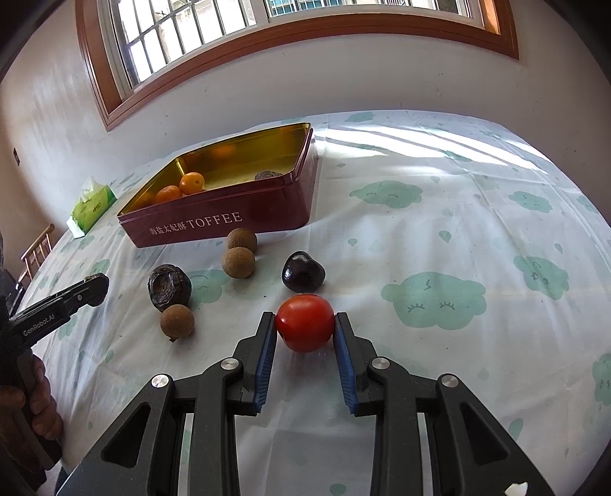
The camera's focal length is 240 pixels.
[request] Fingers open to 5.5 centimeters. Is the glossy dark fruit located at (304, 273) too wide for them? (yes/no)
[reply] no
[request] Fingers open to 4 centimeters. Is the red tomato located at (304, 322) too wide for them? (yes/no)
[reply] no
